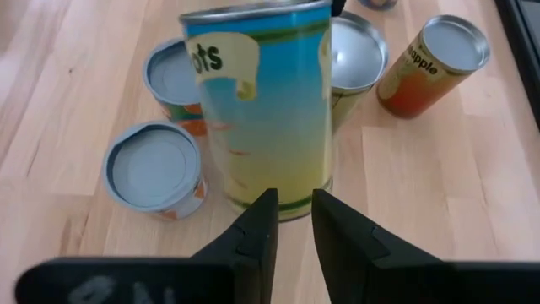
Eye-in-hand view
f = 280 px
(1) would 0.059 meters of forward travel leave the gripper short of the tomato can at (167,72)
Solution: yes
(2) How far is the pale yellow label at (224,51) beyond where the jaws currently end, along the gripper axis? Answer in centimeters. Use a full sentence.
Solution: In the pointing direction, the distance still to close between the jaws and the pale yellow label at (224,51) is 1.1 centimeters.
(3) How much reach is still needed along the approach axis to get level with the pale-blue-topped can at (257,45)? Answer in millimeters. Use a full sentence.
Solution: The fingertips would draw level with the pale-blue-topped can at (257,45) after a forward move of 10 millimeters.
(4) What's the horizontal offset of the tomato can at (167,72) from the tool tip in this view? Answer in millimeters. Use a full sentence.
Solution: With respect to the gripper tips, the lateral displacement of the tomato can at (167,72) is 91 millimeters left.
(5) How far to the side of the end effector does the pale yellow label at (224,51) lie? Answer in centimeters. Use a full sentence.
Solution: The arm's lateral step to align the jaws with the pale yellow label at (224,51) is 2.7 centimeters left.
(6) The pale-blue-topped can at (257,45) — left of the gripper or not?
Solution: yes
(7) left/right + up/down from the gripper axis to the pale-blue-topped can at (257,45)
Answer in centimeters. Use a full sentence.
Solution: The alignment correction needed for the pale-blue-topped can at (257,45) in gripper coordinates is 1.4 centimeters left and 5.7 centimeters up.
